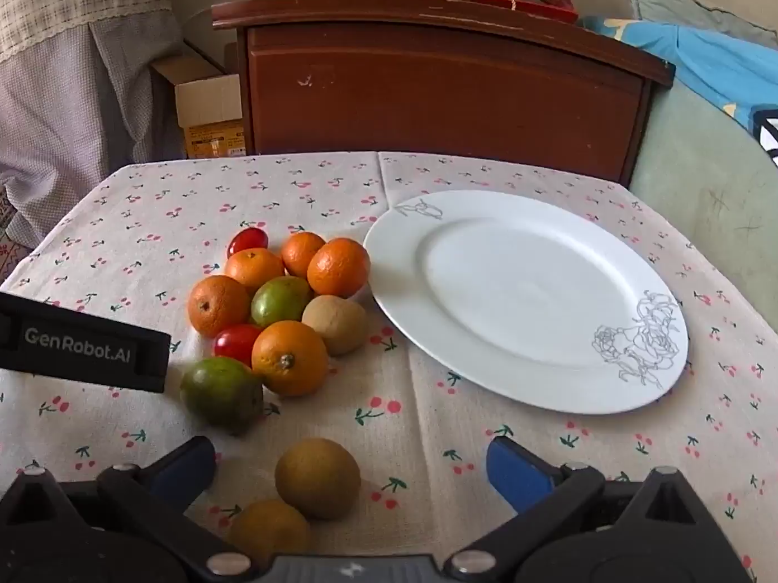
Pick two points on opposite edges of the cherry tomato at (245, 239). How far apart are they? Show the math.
Real span ≈ 2.4 cm
Endpoints: (228, 244), (266, 235)
Apparent span = √((266 − 228)² + (244 − 235)²) = 39 px
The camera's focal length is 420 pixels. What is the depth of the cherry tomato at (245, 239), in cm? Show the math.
Distance = focal length × real span / apparent span = 420 × 2.4 / 39 = 25.8 cm
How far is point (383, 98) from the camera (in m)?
0.366
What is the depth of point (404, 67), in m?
0.341
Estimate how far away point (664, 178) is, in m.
0.325
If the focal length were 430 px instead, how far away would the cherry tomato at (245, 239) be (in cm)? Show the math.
Distance = focal length × real span / apparent span = 430 × 2.4 / 39 = 26.5 cm
